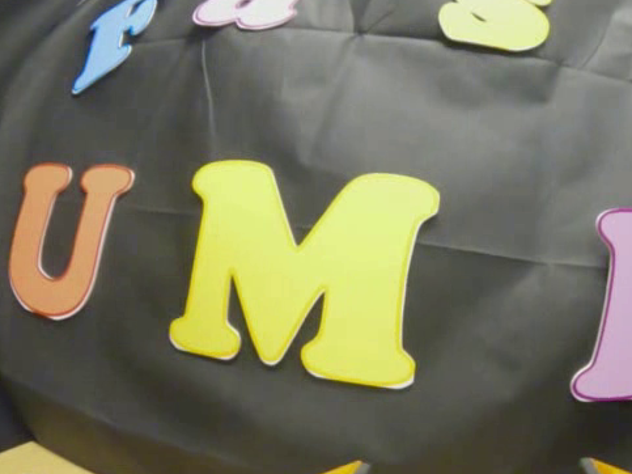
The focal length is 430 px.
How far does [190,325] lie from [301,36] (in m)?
0.59

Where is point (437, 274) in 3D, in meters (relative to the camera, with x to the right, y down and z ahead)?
(0.171, 0.059, 0.571)

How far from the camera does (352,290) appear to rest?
0.59 m

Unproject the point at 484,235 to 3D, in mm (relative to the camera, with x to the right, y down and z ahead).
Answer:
(239, -6, 564)

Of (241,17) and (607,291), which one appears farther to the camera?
(241,17)

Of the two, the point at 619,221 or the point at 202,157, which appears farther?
the point at 202,157

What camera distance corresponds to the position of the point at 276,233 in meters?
0.64

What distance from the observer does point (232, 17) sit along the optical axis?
2.452ft

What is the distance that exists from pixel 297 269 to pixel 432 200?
226mm

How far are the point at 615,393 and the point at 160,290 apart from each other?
755 mm

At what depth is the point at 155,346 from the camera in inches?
26.35

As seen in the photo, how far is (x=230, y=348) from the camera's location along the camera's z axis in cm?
63.1

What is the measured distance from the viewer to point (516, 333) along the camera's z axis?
0.52 meters

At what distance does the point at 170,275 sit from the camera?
0.68 m

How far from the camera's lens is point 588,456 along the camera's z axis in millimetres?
460

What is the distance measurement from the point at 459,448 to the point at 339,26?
841 millimetres

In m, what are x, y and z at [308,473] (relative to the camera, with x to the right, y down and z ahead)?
(-0.044, 0.416, 0.580)

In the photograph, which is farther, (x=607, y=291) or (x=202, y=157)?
(x=202, y=157)

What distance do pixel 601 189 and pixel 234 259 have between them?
1.890 feet

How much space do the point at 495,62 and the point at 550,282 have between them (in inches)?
17.27

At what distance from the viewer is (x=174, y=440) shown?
0.65 metres
